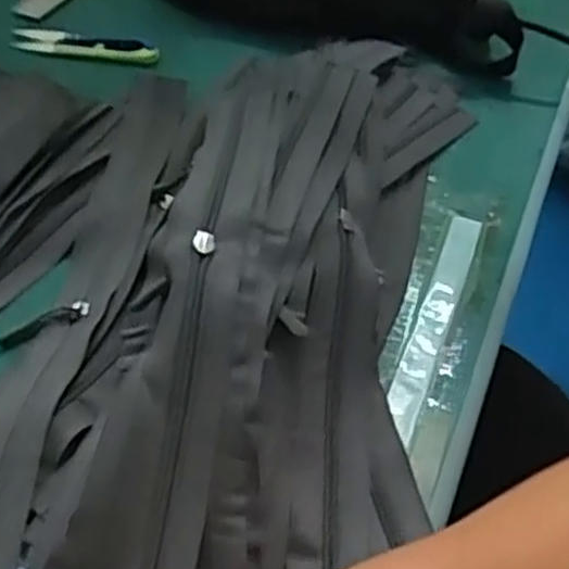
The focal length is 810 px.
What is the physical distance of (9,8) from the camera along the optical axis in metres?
0.65

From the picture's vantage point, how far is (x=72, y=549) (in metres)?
0.36

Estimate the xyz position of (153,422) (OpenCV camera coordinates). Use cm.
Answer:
(-5.8, 6.1, 36.5)

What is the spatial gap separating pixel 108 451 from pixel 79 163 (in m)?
0.24

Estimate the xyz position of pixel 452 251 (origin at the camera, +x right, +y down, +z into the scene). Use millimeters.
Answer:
(105, -21, 506)

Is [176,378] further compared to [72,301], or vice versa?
[72,301]

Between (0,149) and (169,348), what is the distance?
0.784 ft

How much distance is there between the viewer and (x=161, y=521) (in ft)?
1.18

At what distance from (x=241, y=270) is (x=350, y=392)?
8.8 cm

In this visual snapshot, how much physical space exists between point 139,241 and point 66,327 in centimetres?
7.2

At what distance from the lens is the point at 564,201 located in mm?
1529

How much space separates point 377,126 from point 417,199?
0.07 meters

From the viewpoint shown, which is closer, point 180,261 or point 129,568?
point 129,568

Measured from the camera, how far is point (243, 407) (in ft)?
1.22

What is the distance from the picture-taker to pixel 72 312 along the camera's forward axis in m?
0.46

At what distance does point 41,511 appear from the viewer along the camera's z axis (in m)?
0.39

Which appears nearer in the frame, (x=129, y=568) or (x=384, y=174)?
(x=129, y=568)

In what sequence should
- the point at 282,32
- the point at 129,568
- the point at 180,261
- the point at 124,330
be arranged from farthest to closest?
the point at 282,32, the point at 124,330, the point at 180,261, the point at 129,568

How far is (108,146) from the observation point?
546 millimetres

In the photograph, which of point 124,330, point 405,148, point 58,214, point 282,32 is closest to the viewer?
point 124,330

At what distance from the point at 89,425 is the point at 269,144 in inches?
7.16

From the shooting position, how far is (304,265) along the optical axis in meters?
0.42

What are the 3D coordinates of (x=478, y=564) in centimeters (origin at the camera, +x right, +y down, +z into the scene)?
(7.3, 10.5, 30.8)
